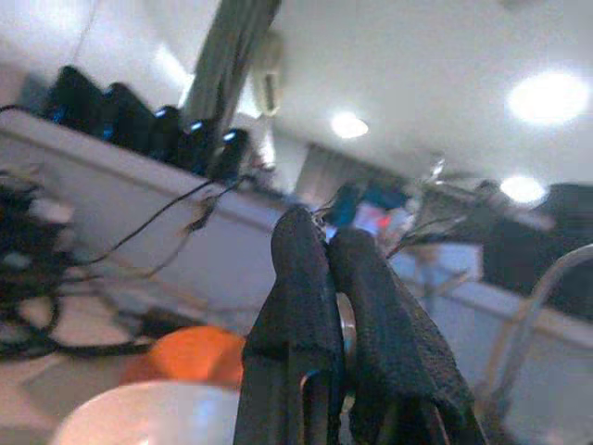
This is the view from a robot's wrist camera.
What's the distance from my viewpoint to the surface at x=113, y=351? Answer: 43.0 centimeters, roughly.
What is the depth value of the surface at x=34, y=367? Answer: Estimated at 36.5 centimeters.
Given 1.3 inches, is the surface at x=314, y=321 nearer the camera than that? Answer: Nope
